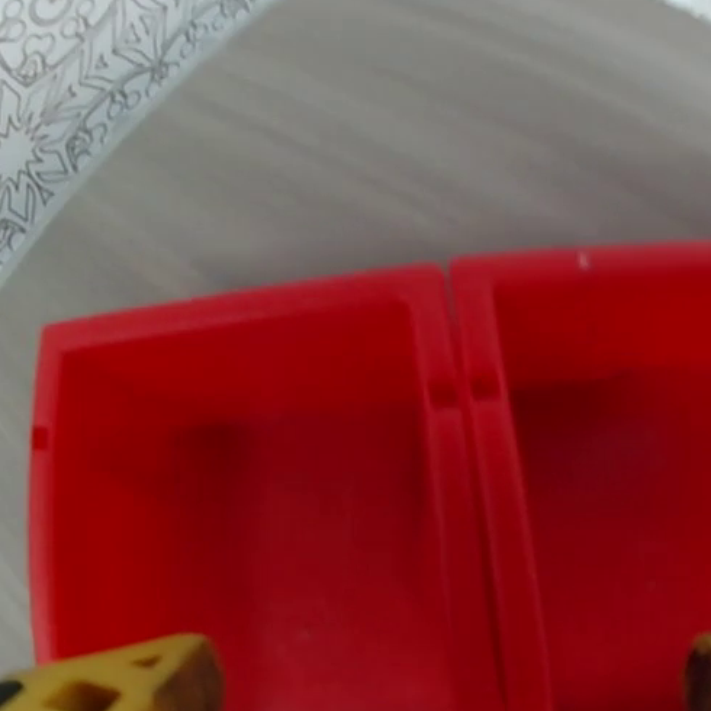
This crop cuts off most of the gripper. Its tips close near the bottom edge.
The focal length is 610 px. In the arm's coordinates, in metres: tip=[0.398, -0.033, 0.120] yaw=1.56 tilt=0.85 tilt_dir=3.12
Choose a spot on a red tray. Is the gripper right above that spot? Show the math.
Red tray: at (454, 565)
Going straight down, the gripper lands at: (447, 664)
Error right in the image ≈ 0.002 m
Error up in the image ≈ 0.023 m
Image right, in the arm's axes = (cos(yaw), sin(yaw)) = (cos(1.56), sin(1.56)) = (0.011, 1.000)
Image up, in the arm's axes = (-sin(yaw), cos(yaw)) = (-1.000, 0.011)
Move = error right × image right + error up × image up = 0.002 × (0.011, 1.000) + 0.023 × (-1.000, 0.011) = (-0.023, 0.002) m
New position = tip + move = (0.398, -0.033) + (-0.023, 0.002) = (0.375, -0.031) m
Length of the move = √((-0.023)² + 0.002²) = 0.023 m
Lined up (within 0.02 m)? 0.023 ≥ 0.02, so no
